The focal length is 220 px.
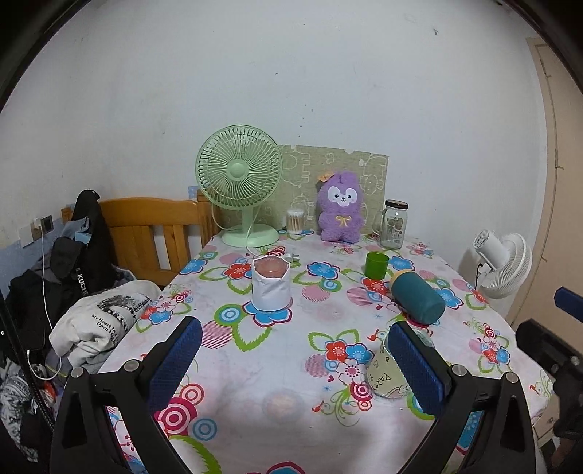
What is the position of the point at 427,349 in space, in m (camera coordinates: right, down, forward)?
(0.058, 0.041, 0.077)

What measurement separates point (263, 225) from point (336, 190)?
0.256 meters

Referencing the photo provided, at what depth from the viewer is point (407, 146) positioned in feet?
2.101

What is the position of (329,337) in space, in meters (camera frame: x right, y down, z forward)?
(0.053, 0.121, 0.308)

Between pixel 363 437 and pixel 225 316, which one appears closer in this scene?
pixel 363 437

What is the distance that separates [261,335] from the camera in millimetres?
309

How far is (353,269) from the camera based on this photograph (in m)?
0.507

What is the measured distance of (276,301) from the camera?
35.2cm

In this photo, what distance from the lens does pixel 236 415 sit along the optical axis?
0.188m

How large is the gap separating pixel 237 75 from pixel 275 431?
34.69 inches

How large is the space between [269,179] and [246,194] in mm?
67

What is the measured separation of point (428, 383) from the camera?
64 millimetres

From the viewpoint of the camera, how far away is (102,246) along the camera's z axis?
0.656 meters

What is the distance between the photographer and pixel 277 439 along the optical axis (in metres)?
0.165

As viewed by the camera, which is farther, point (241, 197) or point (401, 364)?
point (241, 197)

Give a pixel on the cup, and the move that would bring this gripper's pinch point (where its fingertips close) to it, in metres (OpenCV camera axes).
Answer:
[384,376], offset (0.096, 0.093, 0.067)

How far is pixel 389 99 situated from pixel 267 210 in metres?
0.585

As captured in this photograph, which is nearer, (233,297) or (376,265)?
(233,297)
